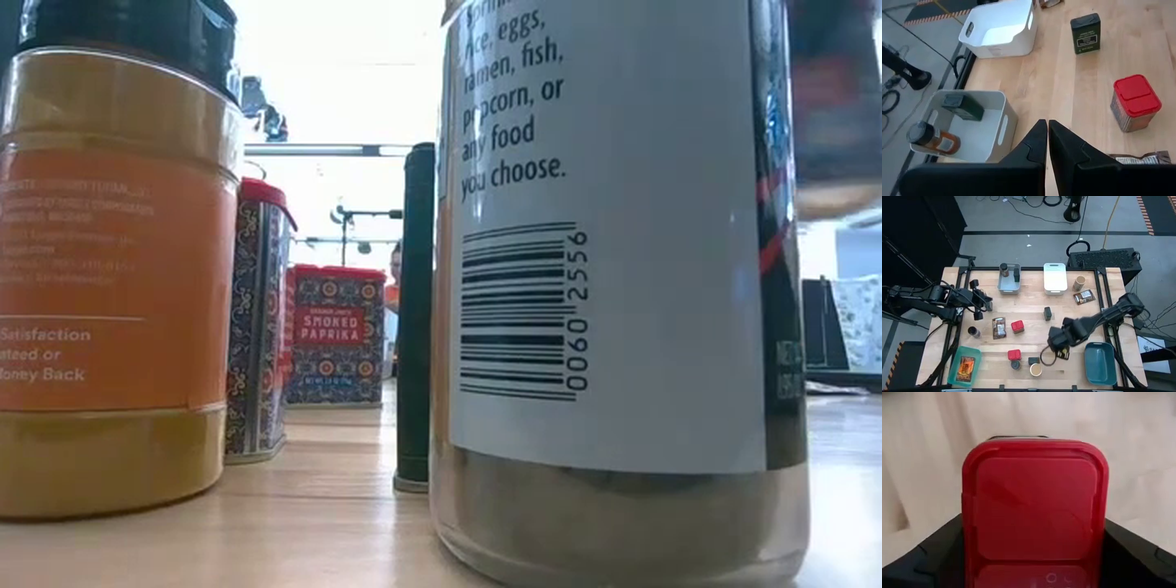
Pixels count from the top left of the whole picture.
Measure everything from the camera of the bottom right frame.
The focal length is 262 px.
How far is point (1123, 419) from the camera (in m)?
0.248
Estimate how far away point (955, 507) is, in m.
0.269
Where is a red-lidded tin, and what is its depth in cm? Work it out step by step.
Location: (1033, 522)
Opposite edges: (963, 528), (1103, 528)
Size in the image = 1103 - 963 = 140 px
Actual size ≈ 4.6 cm
Depth = focal length * actual size / size in the image = 262 * 4.6 / 140 = 8.6 cm
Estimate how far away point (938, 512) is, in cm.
27.1
